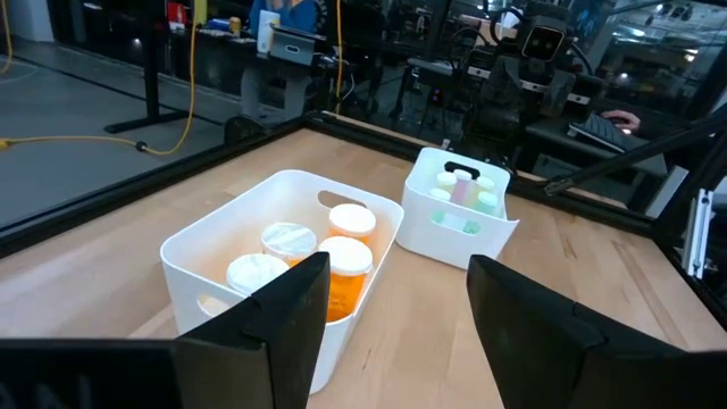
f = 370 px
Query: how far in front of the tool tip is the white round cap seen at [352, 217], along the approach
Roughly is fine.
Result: 24 cm
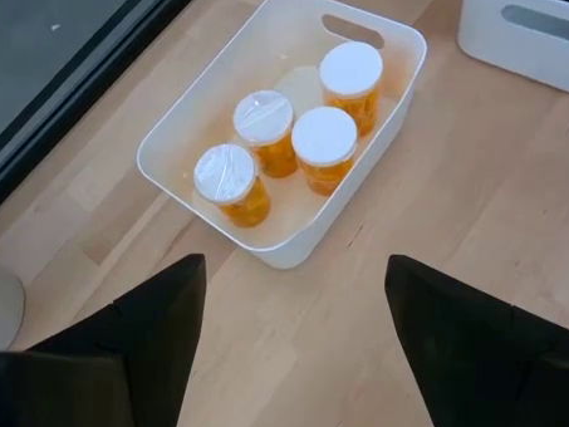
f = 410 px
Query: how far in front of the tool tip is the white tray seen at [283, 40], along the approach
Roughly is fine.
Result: 30 cm
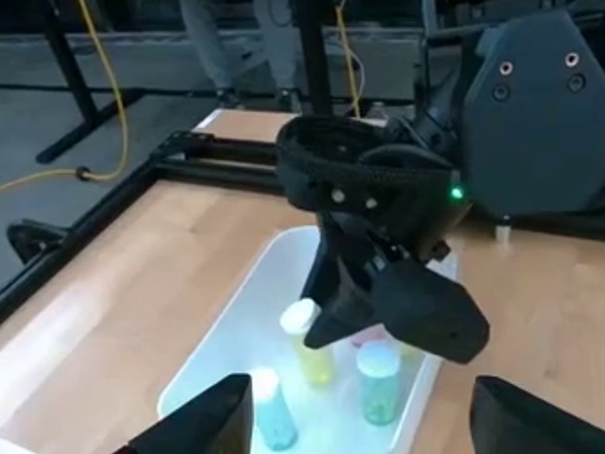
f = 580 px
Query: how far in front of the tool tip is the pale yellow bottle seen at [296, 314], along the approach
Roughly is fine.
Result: 27 cm
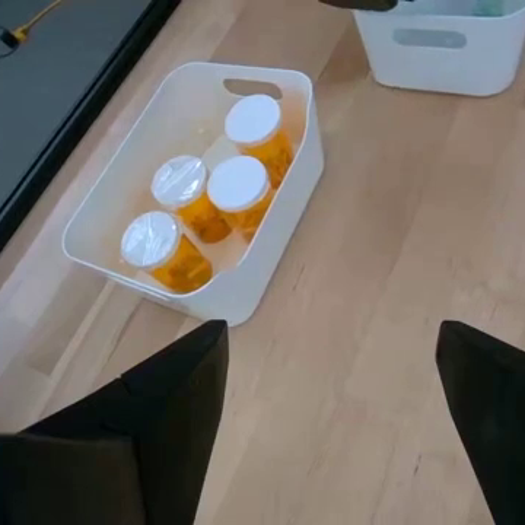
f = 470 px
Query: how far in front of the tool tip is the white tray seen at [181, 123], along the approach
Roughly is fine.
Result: 35 cm
